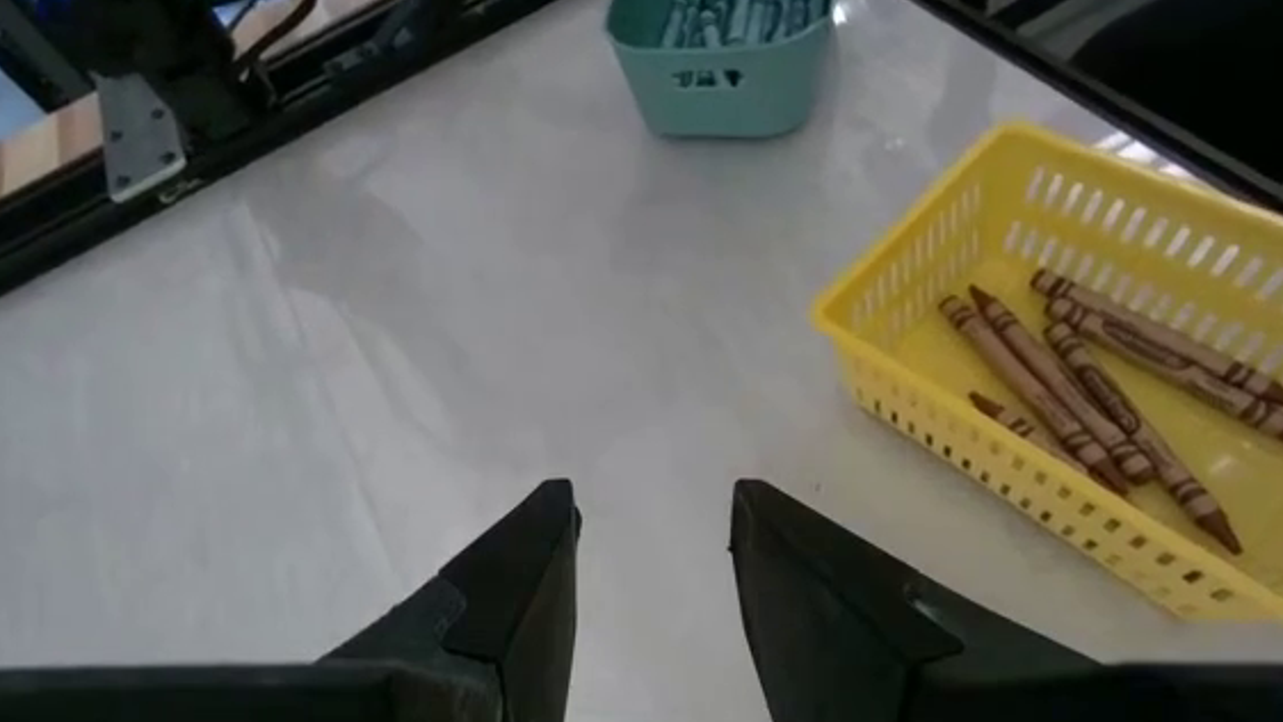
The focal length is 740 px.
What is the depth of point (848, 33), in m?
0.412
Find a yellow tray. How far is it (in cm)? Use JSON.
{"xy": [1037, 206], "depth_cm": 27.3}
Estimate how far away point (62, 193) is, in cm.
48.6
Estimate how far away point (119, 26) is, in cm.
39.9
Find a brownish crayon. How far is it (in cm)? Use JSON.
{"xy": [1188, 494], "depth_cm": 22.7}
